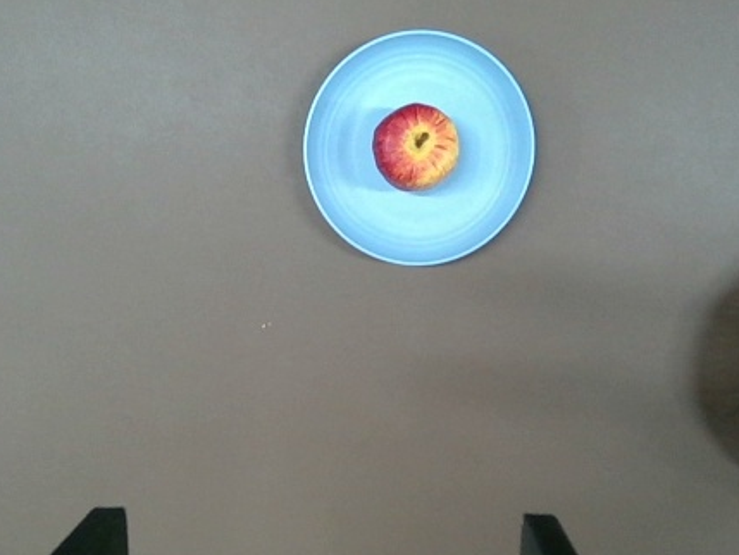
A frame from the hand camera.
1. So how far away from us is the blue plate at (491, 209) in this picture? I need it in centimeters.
59.5cm
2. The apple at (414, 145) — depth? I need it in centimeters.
53.1cm
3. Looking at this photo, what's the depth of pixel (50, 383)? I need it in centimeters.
64.3cm
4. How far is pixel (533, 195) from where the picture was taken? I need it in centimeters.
60.9cm
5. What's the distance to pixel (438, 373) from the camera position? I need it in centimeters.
63.6cm
